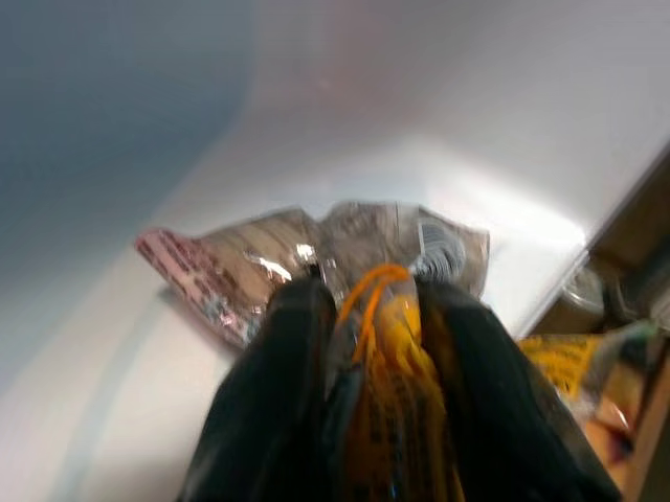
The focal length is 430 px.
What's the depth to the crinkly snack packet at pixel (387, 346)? Roughly 85 millimetres.
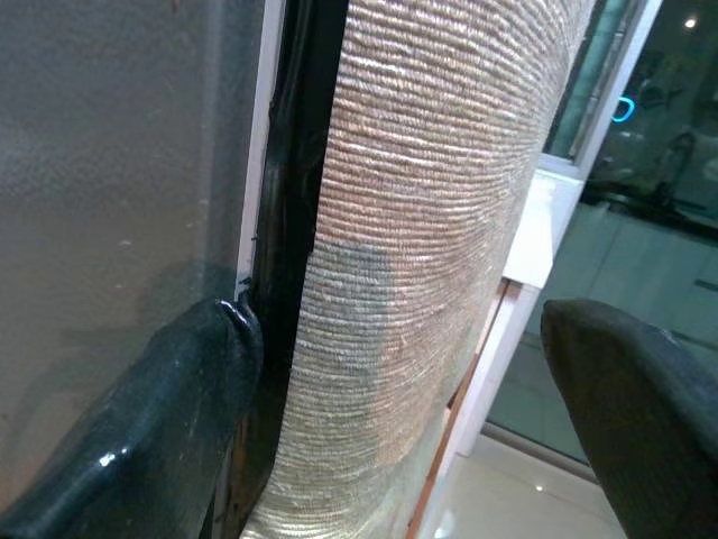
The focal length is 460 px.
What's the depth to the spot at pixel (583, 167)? Roughly 932 millimetres.
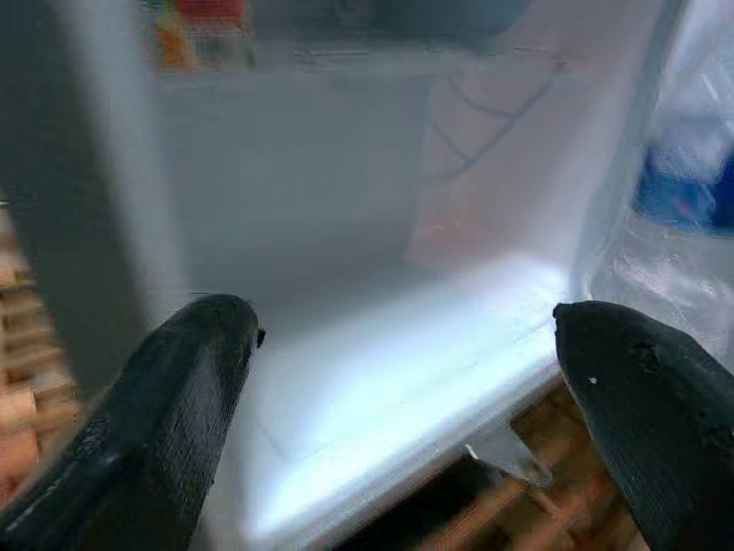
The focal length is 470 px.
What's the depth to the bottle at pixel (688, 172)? Roughly 335 millimetres.
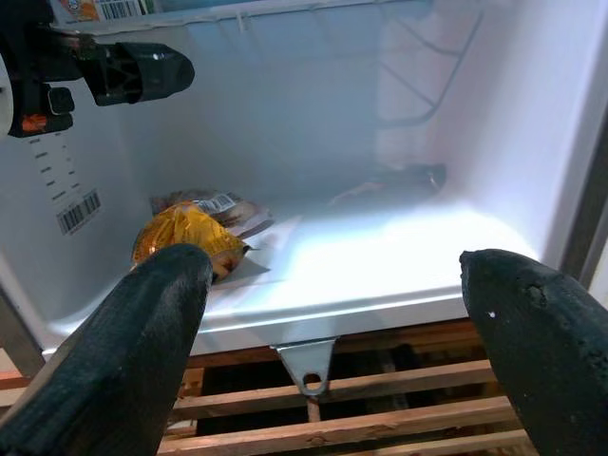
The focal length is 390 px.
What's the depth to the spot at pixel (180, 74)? Roughly 218 millimetres.
